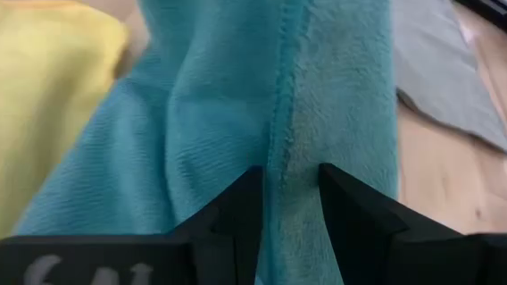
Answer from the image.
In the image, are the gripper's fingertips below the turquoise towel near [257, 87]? yes
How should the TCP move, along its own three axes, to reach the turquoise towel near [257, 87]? left: 12 mm; up: 31 mm; forward: 18 mm
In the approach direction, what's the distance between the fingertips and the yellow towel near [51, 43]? 66 mm
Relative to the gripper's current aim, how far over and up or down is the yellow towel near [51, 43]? left: 127 mm; up: 45 mm
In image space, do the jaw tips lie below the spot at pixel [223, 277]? no
